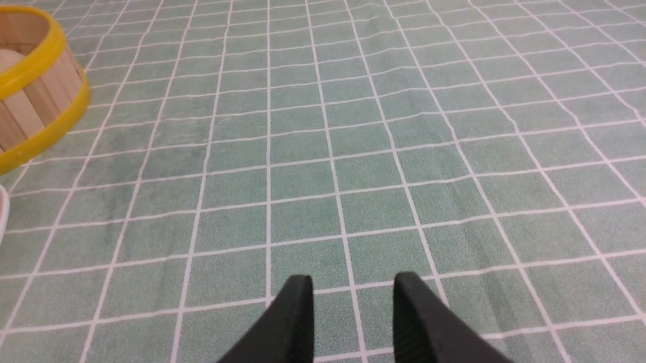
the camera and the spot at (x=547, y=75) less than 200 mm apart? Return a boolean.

False

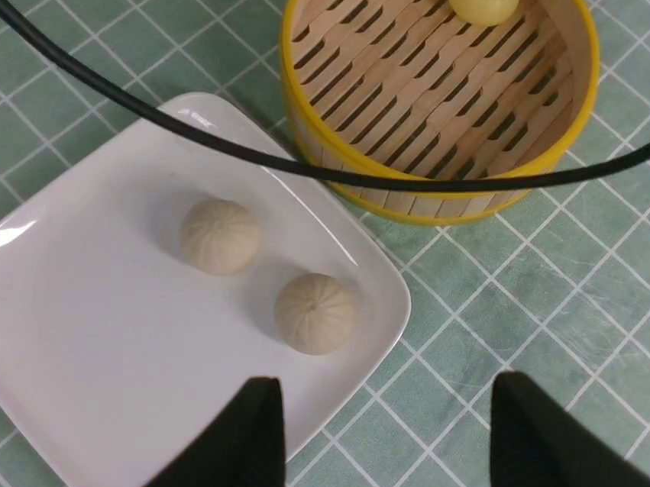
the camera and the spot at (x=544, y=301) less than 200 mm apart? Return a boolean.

False

